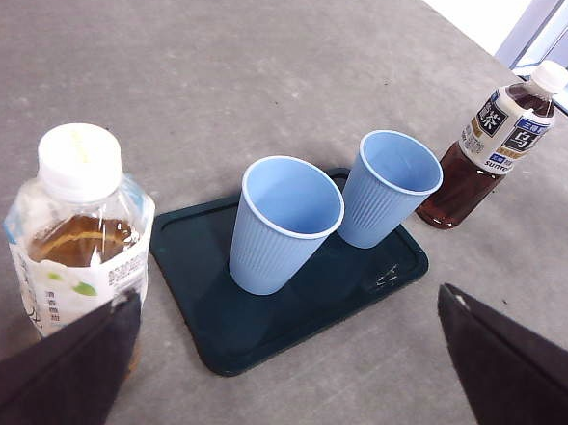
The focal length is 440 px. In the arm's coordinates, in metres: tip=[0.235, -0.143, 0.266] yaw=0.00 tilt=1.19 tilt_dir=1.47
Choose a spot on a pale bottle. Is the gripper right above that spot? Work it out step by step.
Pale bottle: at (79, 236)
Where the gripper would land: below the picture
Offset right in the picture ≈ -0.080 m
Offset up in the picture ≈ 0.055 m
Picture right, in the arm's axes = (cos(yaw), sin(yaw)) = (cos(0.00), sin(0.00)) = (1.000, 0.000)
Picture up, in the arm's axes = (-sin(yaw), cos(yaw)) = (0.000, 1.000)
Move = offset right × picture right + offset up × picture up = -0.080 × (1.000, 0.000) + 0.055 × (0.000, 1.000) = (-0.080, 0.055) m
New position = tip + move = (0.235, -0.143) + (-0.080, 0.055) = (0.155, -0.088) m
Length of the move = √((-0.080)² + 0.055²) = 0.097 m
Lined up (within 0.02 m)? 0.097 ≥ 0.02, so no
